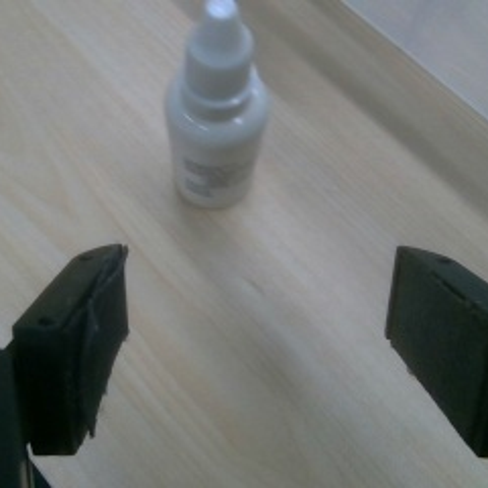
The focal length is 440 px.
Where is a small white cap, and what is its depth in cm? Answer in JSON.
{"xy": [218, 57], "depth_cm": 10.2}
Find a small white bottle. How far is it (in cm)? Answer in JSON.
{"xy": [216, 106], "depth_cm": 11.5}
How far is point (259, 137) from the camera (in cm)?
13.1
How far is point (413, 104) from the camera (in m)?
0.185
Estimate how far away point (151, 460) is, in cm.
14.4
